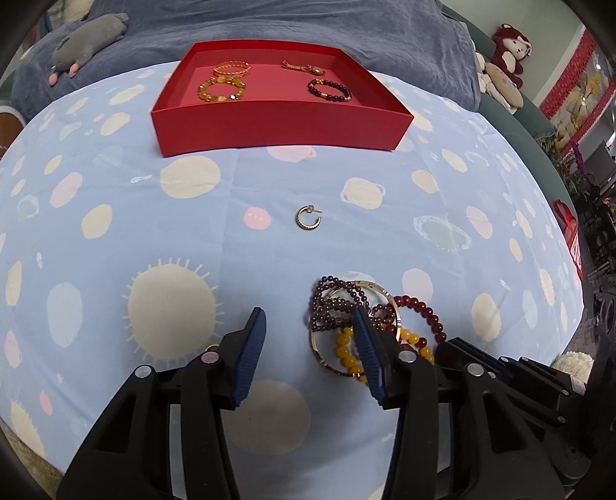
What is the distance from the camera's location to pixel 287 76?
28.1 centimetres

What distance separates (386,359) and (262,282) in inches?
3.51

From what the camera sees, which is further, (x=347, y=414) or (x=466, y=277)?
(x=466, y=277)

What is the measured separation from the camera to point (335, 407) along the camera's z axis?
11.5 cm

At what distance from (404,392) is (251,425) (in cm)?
8.9

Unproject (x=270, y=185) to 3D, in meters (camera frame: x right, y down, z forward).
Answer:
(-0.030, -0.049, 0.177)

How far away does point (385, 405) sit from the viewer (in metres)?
0.07

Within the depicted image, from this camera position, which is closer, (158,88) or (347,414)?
(347,414)

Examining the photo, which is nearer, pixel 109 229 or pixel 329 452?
pixel 329 452

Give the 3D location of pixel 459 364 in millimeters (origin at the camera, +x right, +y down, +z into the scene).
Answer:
(99, 75, 120)

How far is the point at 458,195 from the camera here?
0.23 metres

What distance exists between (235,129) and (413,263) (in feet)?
0.59

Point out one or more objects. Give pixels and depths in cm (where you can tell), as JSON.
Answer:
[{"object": "purple bracelet", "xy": [327, 303]}, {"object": "red box", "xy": [277, 127], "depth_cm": 17.9}, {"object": "small gold hoop earring", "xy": [307, 220]}, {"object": "grey plush toy", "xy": [92, 39]}]

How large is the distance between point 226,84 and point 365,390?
0.36 metres

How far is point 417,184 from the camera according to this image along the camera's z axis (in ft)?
0.71

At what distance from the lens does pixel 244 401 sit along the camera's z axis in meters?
0.11

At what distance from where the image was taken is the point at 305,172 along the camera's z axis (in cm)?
19.0

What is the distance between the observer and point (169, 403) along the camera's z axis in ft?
0.20
